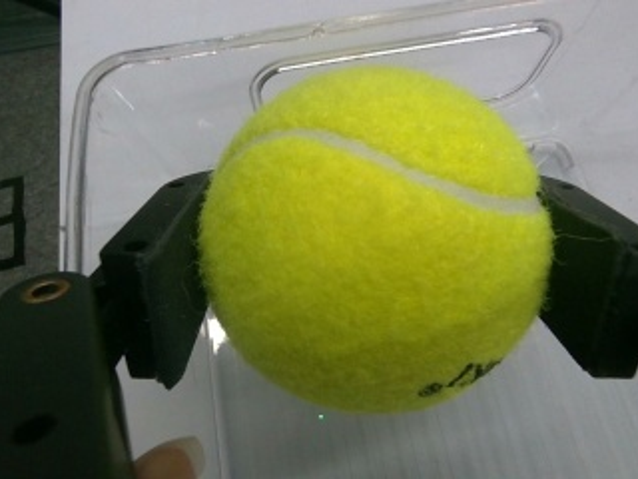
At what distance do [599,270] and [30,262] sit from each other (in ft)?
3.150

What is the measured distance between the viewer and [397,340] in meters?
0.071

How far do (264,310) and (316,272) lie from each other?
0.013m

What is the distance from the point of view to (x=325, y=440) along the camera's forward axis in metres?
0.140

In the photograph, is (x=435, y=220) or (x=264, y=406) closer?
(x=435, y=220)

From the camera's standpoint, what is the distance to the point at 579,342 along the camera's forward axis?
0.085 m

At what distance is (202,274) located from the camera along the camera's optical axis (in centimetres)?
9.1

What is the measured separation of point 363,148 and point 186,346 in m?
0.053

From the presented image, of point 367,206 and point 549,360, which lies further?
point 549,360

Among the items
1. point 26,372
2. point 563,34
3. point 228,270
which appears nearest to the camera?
point 26,372

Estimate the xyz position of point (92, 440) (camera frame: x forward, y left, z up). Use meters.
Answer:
(0.050, 0.026, -0.023)

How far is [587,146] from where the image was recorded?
17.1cm

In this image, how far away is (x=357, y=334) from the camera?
72mm

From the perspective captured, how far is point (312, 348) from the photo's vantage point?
75mm

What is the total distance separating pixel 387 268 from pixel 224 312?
3.6cm

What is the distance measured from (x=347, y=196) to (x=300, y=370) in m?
0.033

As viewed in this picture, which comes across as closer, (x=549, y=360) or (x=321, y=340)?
(x=321, y=340)

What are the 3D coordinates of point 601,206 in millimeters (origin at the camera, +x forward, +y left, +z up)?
(87, -59, 7)

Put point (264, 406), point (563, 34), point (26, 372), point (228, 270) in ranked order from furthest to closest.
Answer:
point (563, 34) > point (264, 406) > point (228, 270) > point (26, 372)

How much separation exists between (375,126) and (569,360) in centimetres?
12.2

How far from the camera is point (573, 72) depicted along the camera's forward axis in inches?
7.25

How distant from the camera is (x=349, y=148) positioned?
71mm

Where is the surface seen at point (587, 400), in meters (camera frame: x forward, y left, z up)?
(0.140, -0.090, -0.054)
